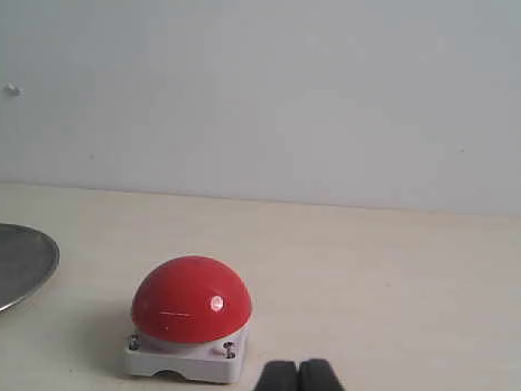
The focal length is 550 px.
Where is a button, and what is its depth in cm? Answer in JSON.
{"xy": [192, 315], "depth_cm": 38.6}
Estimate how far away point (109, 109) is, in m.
0.69
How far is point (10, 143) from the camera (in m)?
0.74
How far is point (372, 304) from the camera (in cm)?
51.4
